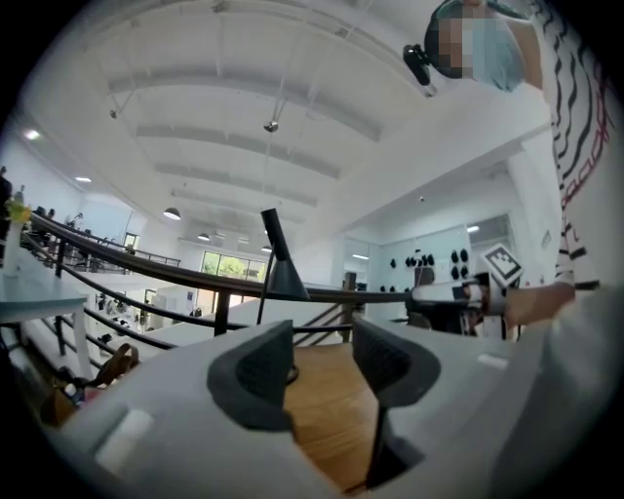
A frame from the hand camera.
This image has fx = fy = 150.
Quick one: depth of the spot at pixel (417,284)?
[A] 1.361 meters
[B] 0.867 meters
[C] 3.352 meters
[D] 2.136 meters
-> A
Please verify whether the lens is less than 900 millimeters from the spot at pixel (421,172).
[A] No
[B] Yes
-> A
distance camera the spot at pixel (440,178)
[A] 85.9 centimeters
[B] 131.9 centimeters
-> B
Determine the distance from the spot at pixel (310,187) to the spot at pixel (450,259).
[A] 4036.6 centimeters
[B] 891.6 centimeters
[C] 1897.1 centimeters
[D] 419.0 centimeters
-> D
